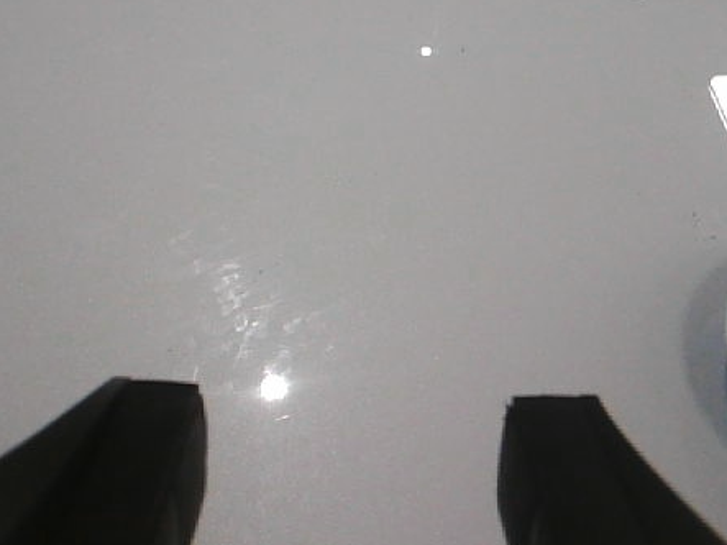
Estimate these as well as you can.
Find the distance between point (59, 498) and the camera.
9 cm from the camera.
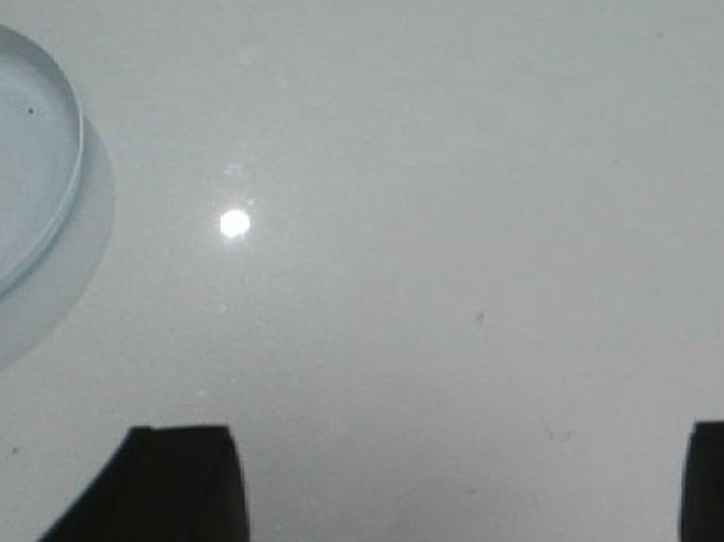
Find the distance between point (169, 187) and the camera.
44 cm from the camera.
